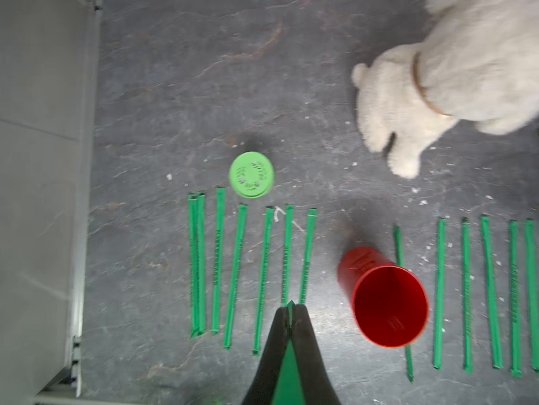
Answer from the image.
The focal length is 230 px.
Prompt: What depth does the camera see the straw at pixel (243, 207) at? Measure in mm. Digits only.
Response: 397

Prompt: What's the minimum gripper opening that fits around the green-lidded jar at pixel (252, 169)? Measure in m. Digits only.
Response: 0.070

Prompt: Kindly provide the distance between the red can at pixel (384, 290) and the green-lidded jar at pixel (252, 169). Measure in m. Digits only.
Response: 0.276

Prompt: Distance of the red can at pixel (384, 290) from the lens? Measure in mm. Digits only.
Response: 362

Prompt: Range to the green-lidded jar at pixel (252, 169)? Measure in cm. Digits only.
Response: 35.1

